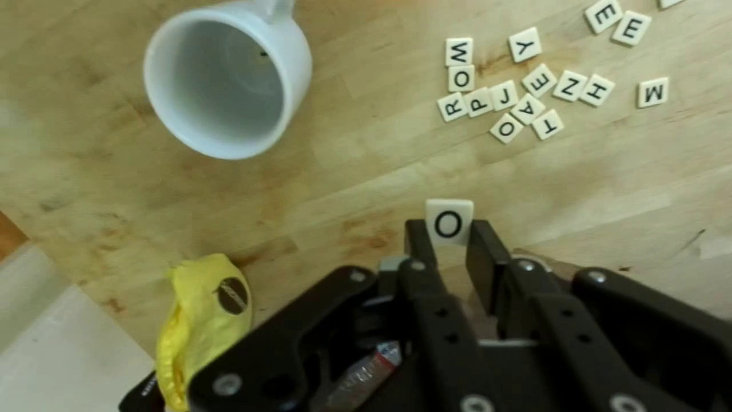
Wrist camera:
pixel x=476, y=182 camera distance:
14.2 inches
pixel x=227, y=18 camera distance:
8.4 inches
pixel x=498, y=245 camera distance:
5.7 inches
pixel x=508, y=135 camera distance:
13.1 inches
